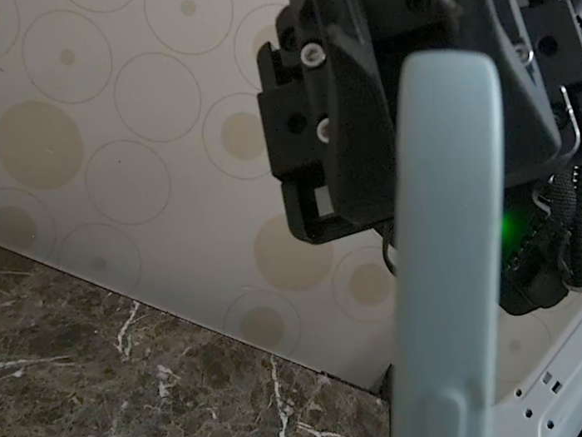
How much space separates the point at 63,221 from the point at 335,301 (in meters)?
0.361

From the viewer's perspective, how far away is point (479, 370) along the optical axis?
5.4cm

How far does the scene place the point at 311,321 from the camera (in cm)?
80.0

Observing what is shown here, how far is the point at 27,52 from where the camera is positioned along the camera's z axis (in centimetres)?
75.4

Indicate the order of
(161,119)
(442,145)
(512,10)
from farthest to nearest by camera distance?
(161,119), (512,10), (442,145)

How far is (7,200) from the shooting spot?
815mm

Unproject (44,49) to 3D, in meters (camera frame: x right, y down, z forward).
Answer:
(-0.286, -0.195, 0.749)

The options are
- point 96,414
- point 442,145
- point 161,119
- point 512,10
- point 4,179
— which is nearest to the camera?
point 442,145

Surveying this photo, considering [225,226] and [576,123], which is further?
[225,226]

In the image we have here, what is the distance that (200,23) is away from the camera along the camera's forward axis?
706 millimetres

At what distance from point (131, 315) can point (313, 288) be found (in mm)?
219

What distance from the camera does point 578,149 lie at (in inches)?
6.31

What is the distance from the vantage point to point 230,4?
692mm

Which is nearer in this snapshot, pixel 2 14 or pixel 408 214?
pixel 408 214

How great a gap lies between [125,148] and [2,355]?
263 millimetres

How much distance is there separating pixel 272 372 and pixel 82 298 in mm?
224

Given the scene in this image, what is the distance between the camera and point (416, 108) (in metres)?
0.052

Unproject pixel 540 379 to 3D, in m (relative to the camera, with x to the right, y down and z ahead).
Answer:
(0.204, 0.124, 0.438)

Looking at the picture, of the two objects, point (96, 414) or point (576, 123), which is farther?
point (96, 414)

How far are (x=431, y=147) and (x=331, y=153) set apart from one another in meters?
0.088

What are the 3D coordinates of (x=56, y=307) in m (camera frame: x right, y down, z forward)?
(-0.236, 0.083, 0.685)

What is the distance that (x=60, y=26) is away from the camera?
2.418 feet

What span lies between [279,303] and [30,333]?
0.285m
